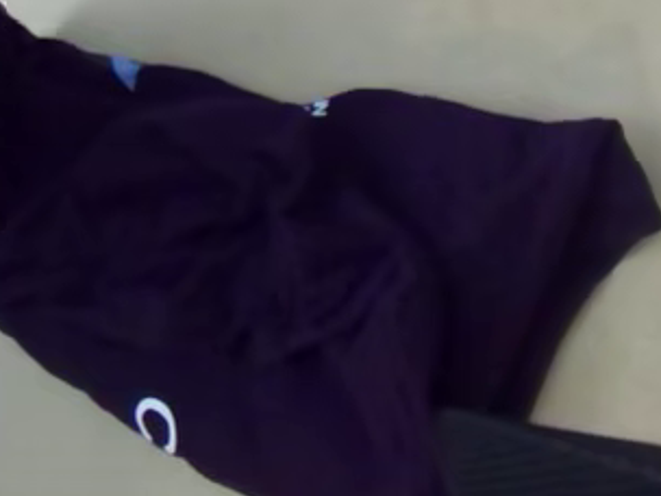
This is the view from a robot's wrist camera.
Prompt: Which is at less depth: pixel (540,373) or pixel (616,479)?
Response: pixel (616,479)

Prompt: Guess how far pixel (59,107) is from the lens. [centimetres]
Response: 34.8 cm

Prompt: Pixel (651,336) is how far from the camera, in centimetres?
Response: 28.1 cm

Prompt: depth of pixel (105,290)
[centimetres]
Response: 33.9 cm

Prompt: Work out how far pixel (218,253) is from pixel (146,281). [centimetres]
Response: 3.7 cm

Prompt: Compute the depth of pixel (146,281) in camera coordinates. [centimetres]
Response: 33.2 cm

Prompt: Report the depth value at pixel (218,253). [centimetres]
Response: 32.6 cm

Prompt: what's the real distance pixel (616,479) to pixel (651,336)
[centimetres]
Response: 23.6 cm

